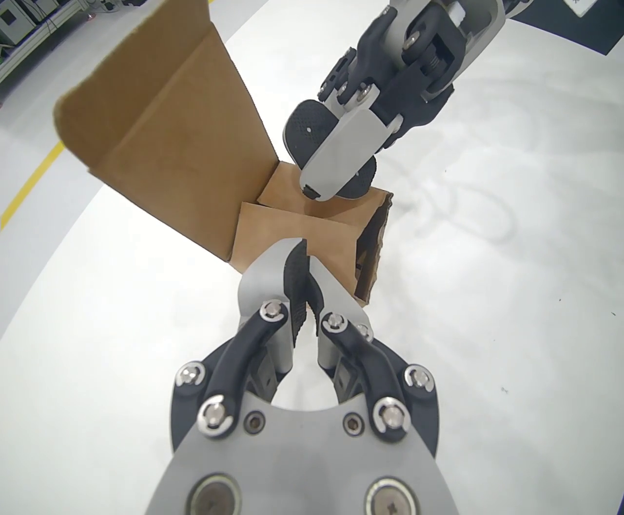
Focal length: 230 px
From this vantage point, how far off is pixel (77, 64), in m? 1.470 metres
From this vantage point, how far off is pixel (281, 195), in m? 0.167 metres
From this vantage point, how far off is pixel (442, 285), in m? 0.204 metres
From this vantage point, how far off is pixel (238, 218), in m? 0.142 metres
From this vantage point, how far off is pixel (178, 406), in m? 0.065 metres
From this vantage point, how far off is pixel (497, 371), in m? 0.179 metres
